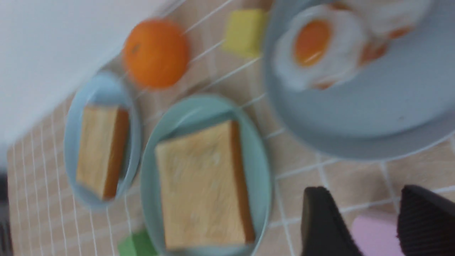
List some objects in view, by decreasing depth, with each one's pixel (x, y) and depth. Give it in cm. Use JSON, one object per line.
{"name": "light blue plate", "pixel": [105, 88], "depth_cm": 47.8}
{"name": "bread slice", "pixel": [104, 130], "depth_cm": 44.1}
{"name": "light green plate", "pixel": [192, 109], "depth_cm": 36.6}
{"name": "orange fruit", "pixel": [155, 53], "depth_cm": 35.3}
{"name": "bread slice", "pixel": [204, 195], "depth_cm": 33.2}
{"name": "yellow block", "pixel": [245, 29], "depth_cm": 29.4}
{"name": "fried egg", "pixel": [323, 47], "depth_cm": 25.8}
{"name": "fried egg", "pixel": [386, 19], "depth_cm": 23.9}
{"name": "gray plate", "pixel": [402, 104], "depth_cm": 23.9}

